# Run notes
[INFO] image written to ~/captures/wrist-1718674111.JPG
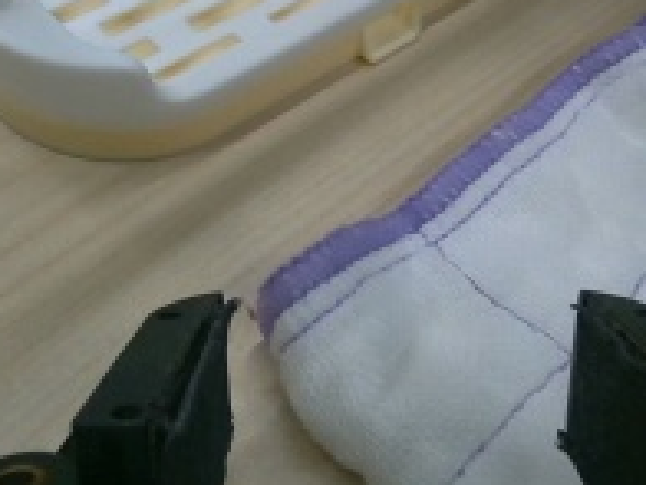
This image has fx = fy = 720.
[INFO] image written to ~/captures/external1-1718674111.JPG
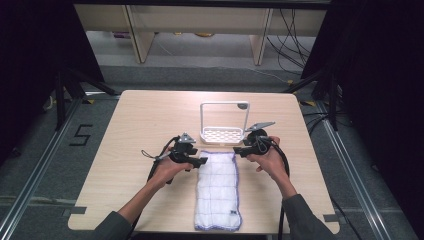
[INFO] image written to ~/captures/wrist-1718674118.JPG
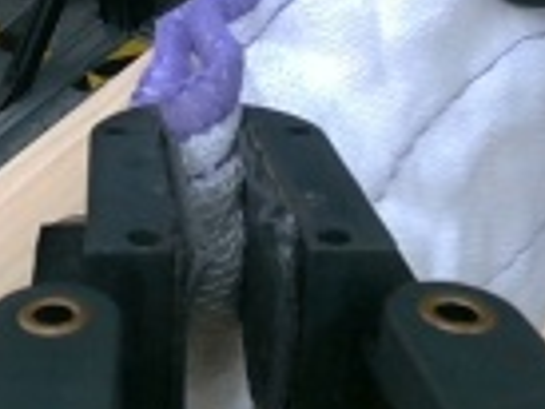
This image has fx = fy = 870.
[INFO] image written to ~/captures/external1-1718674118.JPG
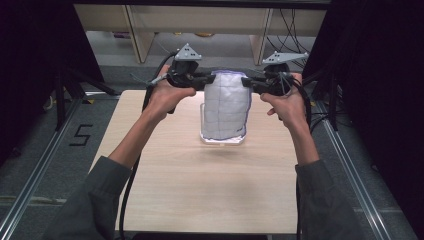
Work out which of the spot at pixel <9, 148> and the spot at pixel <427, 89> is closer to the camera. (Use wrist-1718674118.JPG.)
the spot at pixel <427, 89>
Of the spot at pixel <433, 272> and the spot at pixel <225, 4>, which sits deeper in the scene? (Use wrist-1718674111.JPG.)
the spot at pixel <225, 4>
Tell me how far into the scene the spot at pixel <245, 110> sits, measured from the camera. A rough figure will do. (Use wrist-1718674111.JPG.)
approximately 15 cm
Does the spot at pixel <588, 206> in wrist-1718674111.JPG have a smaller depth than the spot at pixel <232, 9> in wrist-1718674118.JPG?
no
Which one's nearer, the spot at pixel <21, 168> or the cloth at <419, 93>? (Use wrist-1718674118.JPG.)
the cloth at <419, 93>
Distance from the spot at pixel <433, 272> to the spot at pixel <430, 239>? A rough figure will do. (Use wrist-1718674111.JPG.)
approximately 1 cm
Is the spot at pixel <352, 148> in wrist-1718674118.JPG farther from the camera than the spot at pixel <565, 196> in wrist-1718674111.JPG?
no
